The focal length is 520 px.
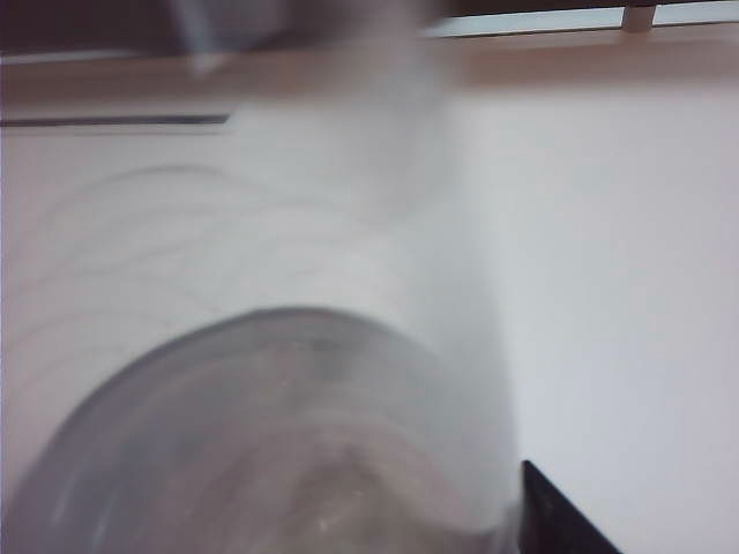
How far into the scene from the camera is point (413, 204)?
312mm

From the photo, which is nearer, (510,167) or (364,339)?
(364,339)

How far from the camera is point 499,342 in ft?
0.77

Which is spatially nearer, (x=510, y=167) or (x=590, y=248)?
(x=590, y=248)

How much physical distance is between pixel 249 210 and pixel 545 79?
0.25 m

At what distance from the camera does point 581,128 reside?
0.35 metres

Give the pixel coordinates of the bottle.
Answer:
(290, 347)

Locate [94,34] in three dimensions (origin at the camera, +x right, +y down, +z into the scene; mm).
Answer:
(-277, -237, 517)

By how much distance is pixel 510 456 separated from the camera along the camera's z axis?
197 millimetres

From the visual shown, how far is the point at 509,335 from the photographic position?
236 mm

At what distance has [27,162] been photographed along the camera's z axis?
0.41 meters

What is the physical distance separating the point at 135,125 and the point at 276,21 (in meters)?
0.16

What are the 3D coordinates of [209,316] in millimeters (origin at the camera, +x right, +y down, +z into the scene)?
(-87, 22, 274)

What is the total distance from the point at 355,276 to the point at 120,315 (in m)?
0.13

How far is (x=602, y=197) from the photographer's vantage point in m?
0.29

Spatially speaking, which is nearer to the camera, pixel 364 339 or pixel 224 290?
pixel 364 339

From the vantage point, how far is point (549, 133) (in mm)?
349

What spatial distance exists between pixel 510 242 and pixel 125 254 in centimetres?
22.4
